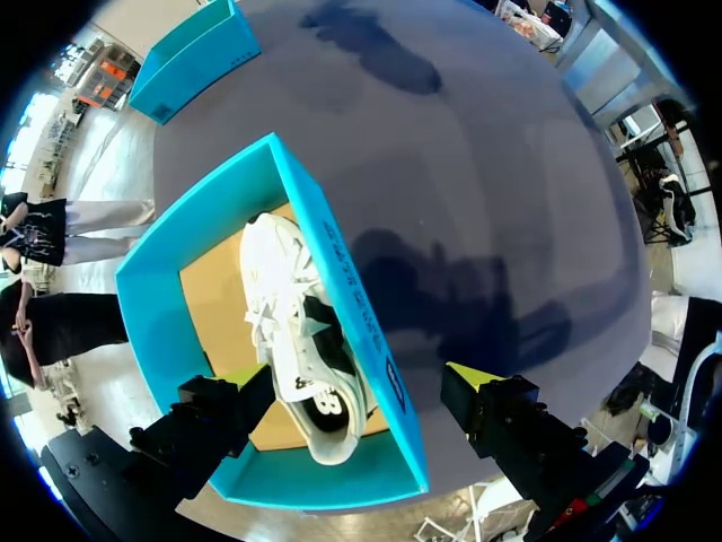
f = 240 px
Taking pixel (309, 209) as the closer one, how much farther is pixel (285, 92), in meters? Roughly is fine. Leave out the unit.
0.13
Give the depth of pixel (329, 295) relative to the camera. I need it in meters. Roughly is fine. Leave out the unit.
0.17
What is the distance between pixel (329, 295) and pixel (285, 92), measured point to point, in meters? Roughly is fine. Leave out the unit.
0.38
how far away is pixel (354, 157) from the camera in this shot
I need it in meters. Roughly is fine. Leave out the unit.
0.30
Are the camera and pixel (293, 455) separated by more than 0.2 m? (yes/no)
yes
